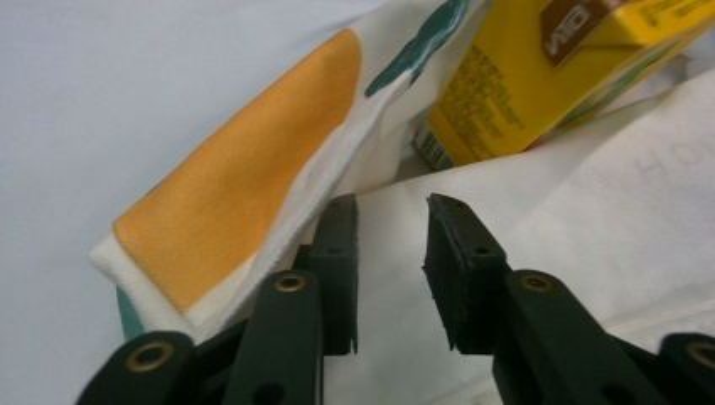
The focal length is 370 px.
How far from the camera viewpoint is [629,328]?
121mm

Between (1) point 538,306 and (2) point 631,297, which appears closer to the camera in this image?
(1) point 538,306

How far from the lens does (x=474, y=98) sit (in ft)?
0.448

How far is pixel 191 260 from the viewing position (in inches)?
3.95

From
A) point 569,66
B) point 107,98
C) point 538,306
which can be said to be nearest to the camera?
point 538,306

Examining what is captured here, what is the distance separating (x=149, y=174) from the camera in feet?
0.568

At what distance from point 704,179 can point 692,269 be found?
0.095 ft

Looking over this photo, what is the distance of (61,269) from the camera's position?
150 millimetres

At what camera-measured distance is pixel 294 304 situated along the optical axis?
6.4cm

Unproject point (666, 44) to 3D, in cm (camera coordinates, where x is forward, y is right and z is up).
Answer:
(9.8, 8.5, 4.3)

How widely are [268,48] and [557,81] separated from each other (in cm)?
16.8

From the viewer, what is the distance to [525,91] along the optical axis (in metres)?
0.117

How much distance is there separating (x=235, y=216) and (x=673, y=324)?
0.145 m

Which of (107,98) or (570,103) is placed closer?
(570,103)

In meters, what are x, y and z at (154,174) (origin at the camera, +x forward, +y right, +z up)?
(0.173, -0.096, 0.013)

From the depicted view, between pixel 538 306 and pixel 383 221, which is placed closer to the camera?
pixel 538 306

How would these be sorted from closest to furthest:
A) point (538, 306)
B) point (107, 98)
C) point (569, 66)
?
point (538, 306), point (569, 66), point (107, 98)

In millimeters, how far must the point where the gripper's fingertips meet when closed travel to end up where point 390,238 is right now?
11

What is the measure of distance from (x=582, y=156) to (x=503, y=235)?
3.8cm

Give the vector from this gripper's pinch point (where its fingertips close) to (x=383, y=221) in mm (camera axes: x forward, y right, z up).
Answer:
(12, -1, 0)

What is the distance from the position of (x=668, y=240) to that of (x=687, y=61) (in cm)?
15.9

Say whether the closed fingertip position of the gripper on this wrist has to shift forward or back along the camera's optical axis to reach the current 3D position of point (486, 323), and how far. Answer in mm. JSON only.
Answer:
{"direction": "back", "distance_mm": 36}

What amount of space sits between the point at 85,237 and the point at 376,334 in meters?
0.133

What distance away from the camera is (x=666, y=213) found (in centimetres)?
11.7

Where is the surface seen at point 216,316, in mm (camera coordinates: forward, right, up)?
(82, -31, -26)

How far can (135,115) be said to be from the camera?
7.31 inches

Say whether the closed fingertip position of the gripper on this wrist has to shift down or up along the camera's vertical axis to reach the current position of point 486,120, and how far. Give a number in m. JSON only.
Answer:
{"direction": "up", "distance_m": 0.037}
